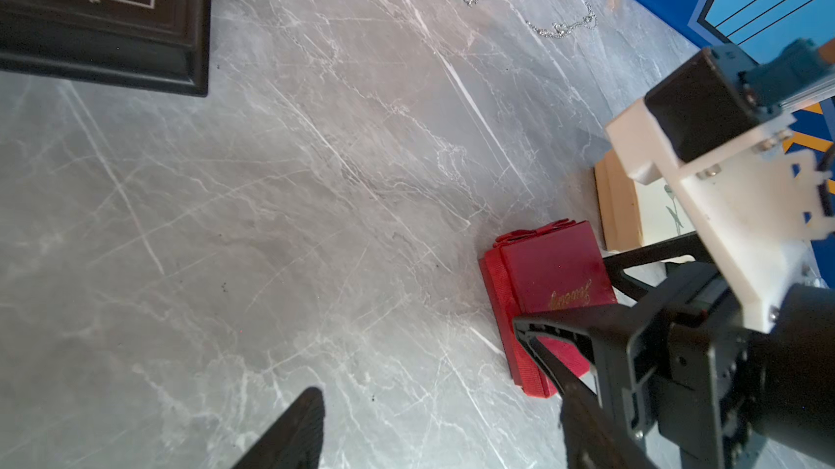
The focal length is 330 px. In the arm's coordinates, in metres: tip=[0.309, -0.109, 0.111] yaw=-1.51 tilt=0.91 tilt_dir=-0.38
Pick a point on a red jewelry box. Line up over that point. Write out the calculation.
Red jewelry box: at (542, 267)
Spot straight below the gripper: (357, 373)
Gap right in the picture: about 0.101 m
Gap up in the picture: about 0.055 m
Picture right, in the arm's axes = (cos(yaw), sin(yaw)) = (cos(-1.51), sin(-1.51)) = (0.061, -0.998)
Picture up, in the arm's axes = (-sin(yaw), cos(yaw)) = (0.998, 0.061)
Move = gap right * picture right + gap up * picture up = 0.101 * (0.061, -0.998) + 0.055 * (0.998, 0.061) = (0.061, -0.097) m
Goal = tip + move = (0.309, -0.109) + (0.061, -0.097) = (0.370, -0.206) m
Length of the move = sqrt(0.061^2 + (-0.097)^2) = 0.115 m
Lined up already (within 0.02 m)? 0.115 >= 0.02, so no
